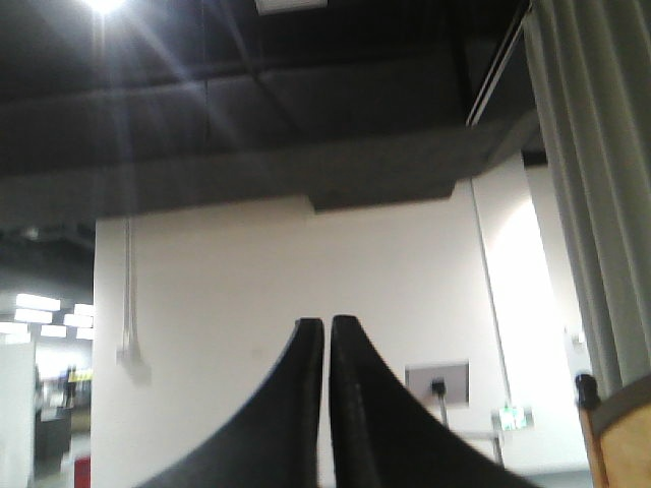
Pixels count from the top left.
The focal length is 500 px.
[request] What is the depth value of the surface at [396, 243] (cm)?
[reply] Roughly 316.4 cm from the viewpoint.
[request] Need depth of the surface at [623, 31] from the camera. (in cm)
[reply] Close to 123.2 cm.
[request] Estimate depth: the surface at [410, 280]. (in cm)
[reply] Depth: 311.4 cm.
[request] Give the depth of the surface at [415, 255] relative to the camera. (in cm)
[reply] That's 314.8 cm.
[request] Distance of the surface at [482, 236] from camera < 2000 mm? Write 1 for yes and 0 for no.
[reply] 0
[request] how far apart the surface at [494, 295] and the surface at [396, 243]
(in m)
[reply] Just about 0.672 m.
